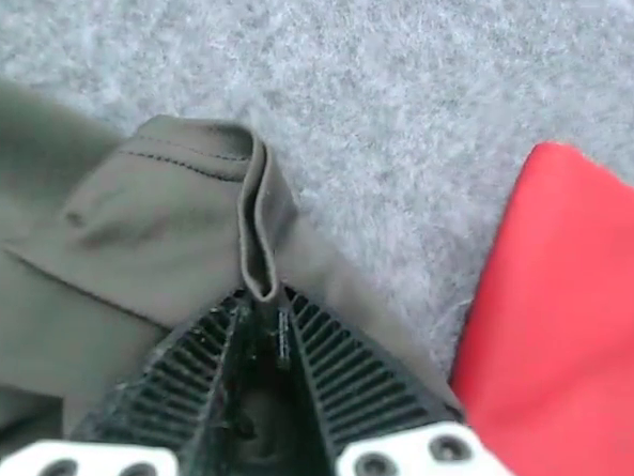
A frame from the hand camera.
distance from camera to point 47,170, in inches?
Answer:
5.1 in or so.
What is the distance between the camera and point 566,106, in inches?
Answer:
About 8.1 in.
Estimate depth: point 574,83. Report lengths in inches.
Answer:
About 8.3 in.
